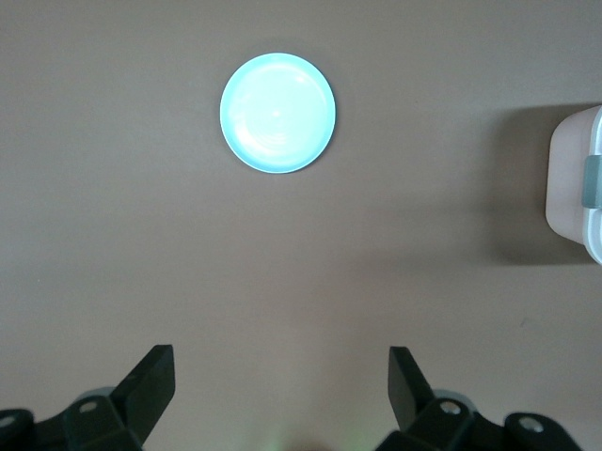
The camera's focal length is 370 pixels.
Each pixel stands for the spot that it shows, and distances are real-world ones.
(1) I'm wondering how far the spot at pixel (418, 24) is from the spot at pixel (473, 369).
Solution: 588 millimetres
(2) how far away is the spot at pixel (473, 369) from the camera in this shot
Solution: 647 millimetres
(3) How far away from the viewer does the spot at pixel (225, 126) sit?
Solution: 587 millimetres
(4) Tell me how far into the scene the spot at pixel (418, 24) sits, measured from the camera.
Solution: 559 millimetres
